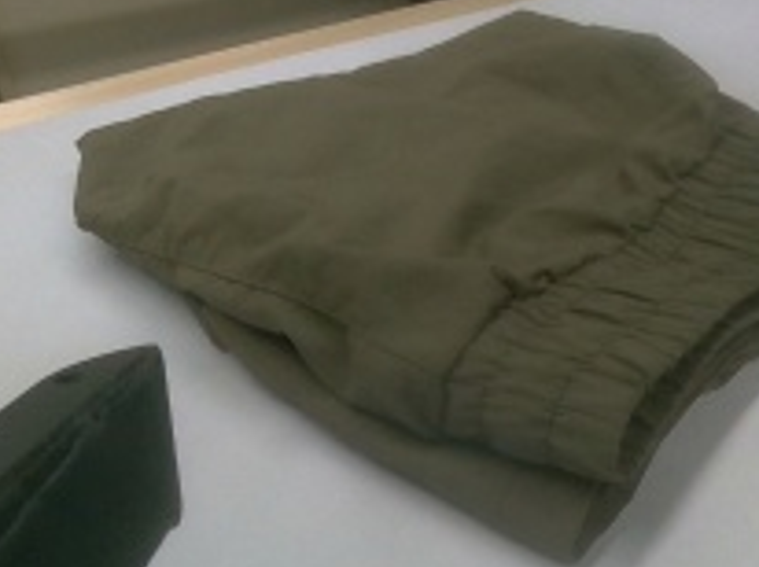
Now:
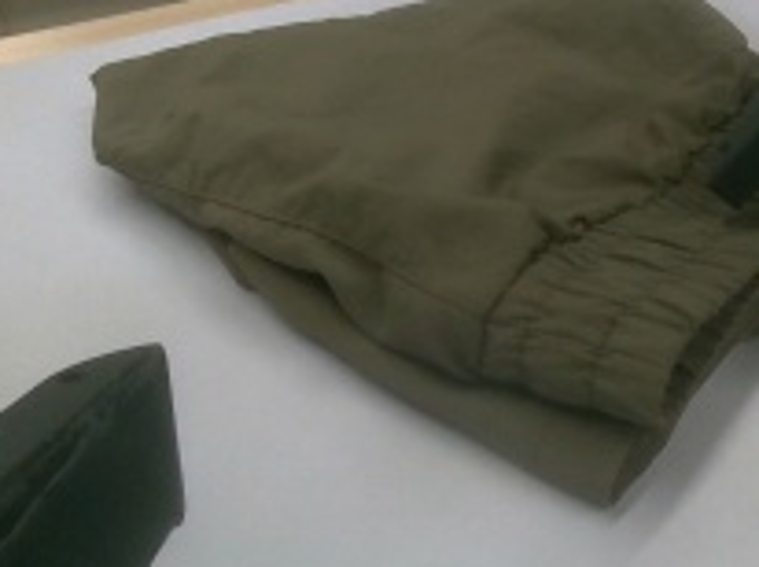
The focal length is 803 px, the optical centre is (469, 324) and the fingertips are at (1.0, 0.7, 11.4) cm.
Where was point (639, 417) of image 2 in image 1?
[596, 474]
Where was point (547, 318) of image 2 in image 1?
[505, 376]
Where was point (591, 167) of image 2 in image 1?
[561, 218]
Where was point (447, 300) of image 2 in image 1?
[409, 359]
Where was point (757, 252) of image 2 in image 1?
[718, 301]
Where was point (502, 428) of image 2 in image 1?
[467, 486]
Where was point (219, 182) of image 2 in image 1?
[192, 246]
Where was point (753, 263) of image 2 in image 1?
[714, 313]
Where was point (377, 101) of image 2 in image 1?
[353, 159]
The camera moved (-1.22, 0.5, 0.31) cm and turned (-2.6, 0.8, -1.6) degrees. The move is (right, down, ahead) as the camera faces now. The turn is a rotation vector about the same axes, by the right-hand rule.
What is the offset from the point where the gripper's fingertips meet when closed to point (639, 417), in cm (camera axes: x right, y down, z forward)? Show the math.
Match in image 1: (596, 474)
Lens distortion: small
Corrected for the turn = (596, 474) rotated by (2.6, -0.8, 1.6) degrees = (580, 440)
Disparity in x = 580 − 639 = -59 px
Pixels from centre = 580 − 469 = 111 px
Depth = (focal length × move right − pixels from centre × move ahead) ÷ disparity = (803 × (-1.22) − 111 × 0.31) ÷ (-59) = (-979.66 − 34.41) ÷ (-59) = -1014.07 ÷ (-59) = 17.2 cm
Right of the camera = (x − centre x) × depth ÷ focal length = (639 − 469) × 17.2 ÷ 803 = 3.6 cm
Down from the camera = (y − centre y) × depth ÷ focal length = (417 − 324) × 17.2 ÷ 803 = 2.0 cm
Offset = (right, down, depth) − fingertips = (3.6, 2.0, 17.2) − (1.0, 0.7, 11.4) = (2.6, 1.3, 5.8) cm
Between the fingers? no
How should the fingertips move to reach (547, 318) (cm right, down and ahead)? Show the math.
Match in image 1: (505, 376)
Lens distortion: small
Corrected for the turn = (505, 376) rotated by (2.6, -0.8, 1.6) degrees = (493, 340)
Disparity in x = 493 − 547 = -54 px
Pixels from centre = 493 − 469 = 24 px
Depth = (focal length × move right − pixels from centre × move ahead) ÷ disparity = (803 × (-1.22) − 24 × 0.31) ÷ (-54) = (-979.66 − 7.44) ÷ (-54) = -987.1 ÷ (-54) = 18.3 cm
Right of the camera = (x − centre x) × depth ÷ focal length = (547 − 469) × 18.3 ÷ 803 = 1.8 cm
Down from the camera = (y − centre y) × depth ÷ focal length = (318 − 324) × 18.3 ÷ 803 = -0.1 cm
Offset = (right, down, depth) − fingertips = (1.8, -0.1, 18.3) − (1.0, 0.7, 11.4) = (0.8, -0.8, 6.9) cm
Between the fingers? no
